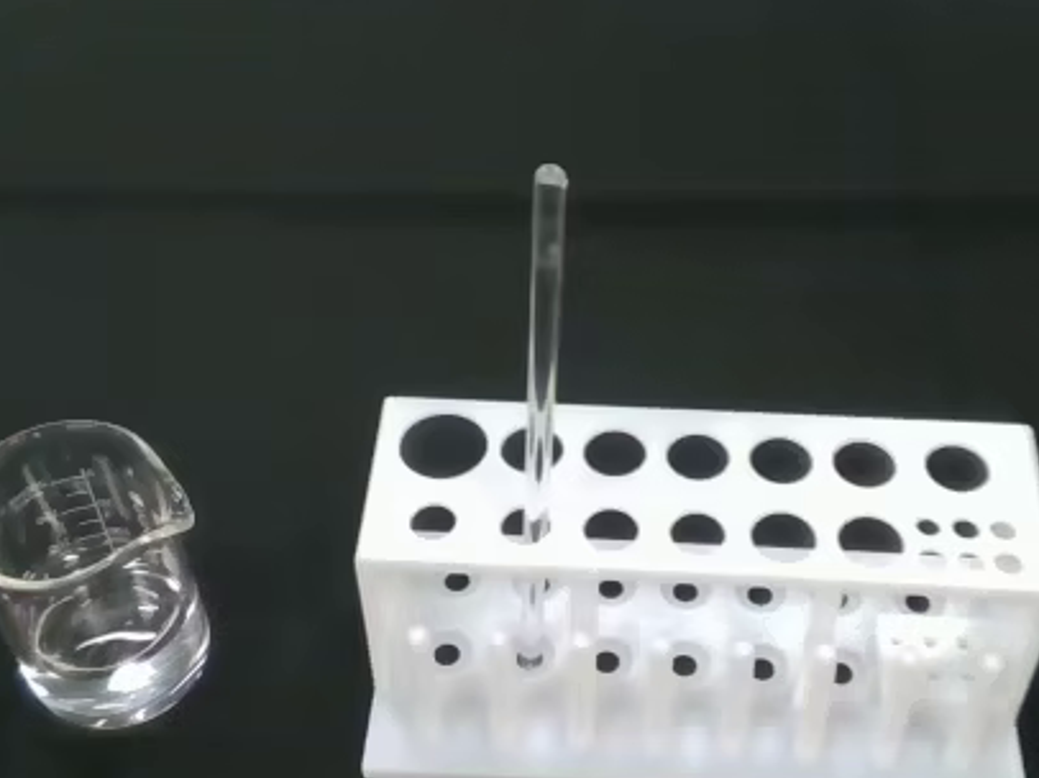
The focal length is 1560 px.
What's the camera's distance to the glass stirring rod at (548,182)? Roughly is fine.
About 388 mm.
